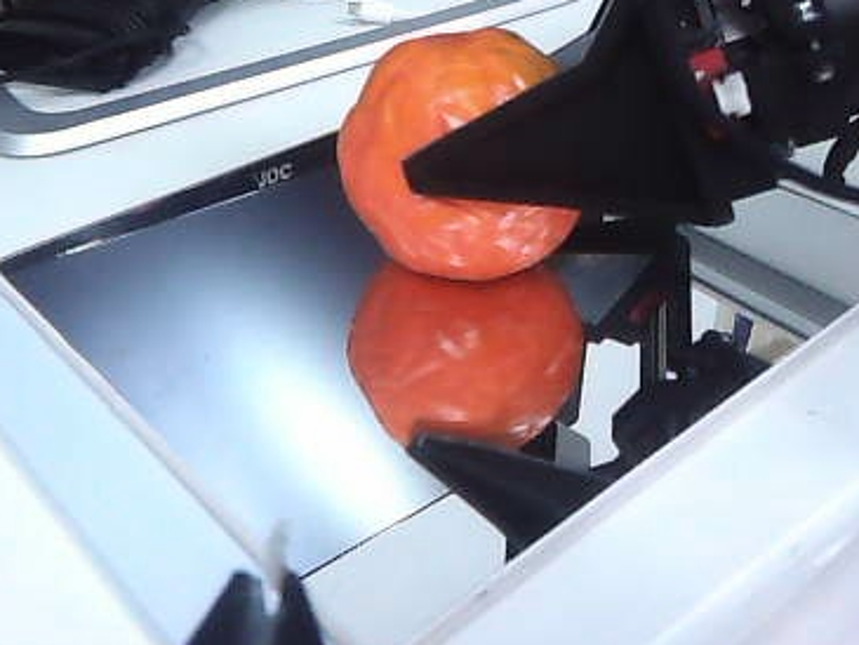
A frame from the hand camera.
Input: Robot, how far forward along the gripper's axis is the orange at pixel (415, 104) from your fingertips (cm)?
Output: 21.5 cm more.
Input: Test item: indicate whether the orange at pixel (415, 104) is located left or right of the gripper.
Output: Going by the photo, right.
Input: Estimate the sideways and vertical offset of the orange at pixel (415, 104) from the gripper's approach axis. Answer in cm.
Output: Move the gripper 1.9 cm right and 5.0 cm down.
